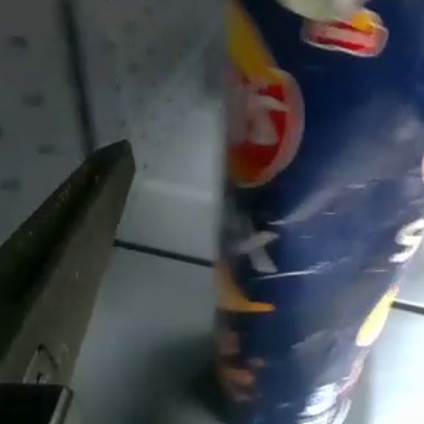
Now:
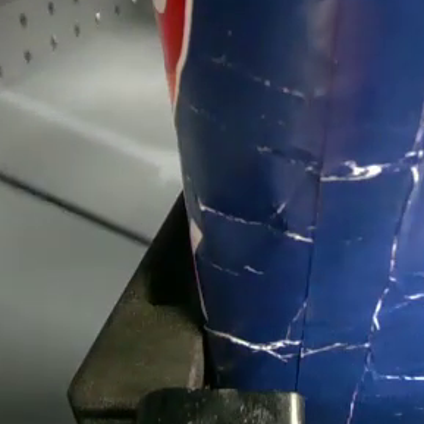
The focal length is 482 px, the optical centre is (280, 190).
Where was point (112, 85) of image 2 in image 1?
hidden
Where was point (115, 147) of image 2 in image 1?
hidden
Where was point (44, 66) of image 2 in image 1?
[167, 152]
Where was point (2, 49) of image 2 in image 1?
[145, 148]
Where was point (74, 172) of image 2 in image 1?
hidden
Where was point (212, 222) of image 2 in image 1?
on the gripper
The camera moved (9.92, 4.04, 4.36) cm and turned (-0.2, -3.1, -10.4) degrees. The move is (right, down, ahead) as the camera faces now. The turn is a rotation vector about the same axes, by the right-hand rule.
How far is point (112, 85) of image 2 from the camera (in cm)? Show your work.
Same point in image 1: hidden, so can't triangulate
Depth: about 31.0 cm
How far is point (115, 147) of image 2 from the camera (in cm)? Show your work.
Same point in image 1: hidden, so can't triangulate
Depth: about 26.6 cm
